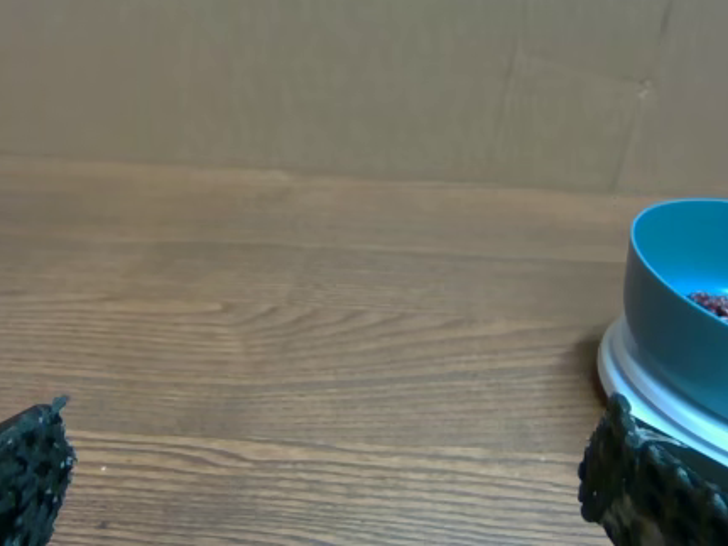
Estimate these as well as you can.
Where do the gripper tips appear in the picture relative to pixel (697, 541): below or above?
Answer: above
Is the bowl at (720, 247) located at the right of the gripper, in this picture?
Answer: yes
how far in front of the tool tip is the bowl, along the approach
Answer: 25.3 centimeters
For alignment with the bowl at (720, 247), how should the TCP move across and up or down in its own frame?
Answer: 25.3 centimeters right, then 8.9 centimeters down
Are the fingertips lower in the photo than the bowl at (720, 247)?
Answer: yes
